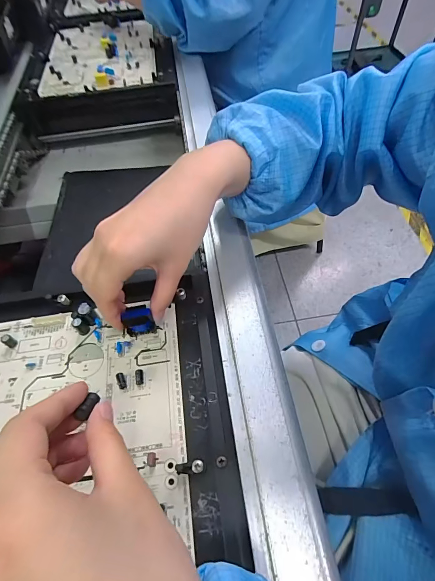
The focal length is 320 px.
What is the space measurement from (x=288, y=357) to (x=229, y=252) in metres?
0.222

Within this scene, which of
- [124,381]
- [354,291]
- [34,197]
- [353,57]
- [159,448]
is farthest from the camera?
[353,57]

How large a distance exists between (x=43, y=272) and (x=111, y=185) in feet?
0.632

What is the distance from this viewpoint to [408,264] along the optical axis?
114.0 centimetres

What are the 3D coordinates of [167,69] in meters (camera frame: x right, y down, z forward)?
(-0.082, -0.359, 0.529)

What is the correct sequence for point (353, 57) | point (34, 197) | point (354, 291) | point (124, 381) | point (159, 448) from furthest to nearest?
point (353, 57)
point (354, 291)
point (34, 197)
point (124, 381)
point (159, 448)

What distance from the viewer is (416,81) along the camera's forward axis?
230mm

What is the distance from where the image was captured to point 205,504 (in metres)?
0.214

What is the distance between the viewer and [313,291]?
114.2cm

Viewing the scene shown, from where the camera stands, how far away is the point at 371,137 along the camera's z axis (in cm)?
25.8

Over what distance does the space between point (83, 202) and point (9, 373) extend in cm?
33.9

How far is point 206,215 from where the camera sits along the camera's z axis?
249mm

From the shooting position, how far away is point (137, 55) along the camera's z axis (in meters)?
0.585

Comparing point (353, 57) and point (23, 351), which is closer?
point (23, 351)

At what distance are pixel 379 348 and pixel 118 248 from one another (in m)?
0.233

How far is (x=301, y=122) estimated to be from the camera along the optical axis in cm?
28.0

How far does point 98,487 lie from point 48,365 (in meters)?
0.171

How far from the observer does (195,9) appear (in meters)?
0.489

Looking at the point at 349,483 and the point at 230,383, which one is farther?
the point at 349,483

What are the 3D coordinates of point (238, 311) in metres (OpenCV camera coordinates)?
(0.018, 0.019, 0.281)

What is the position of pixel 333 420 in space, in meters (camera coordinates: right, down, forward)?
(0.142, 0.159, 0.399)

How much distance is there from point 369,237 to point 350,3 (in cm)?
183.3

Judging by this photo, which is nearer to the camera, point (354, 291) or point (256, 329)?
point (256, 329)
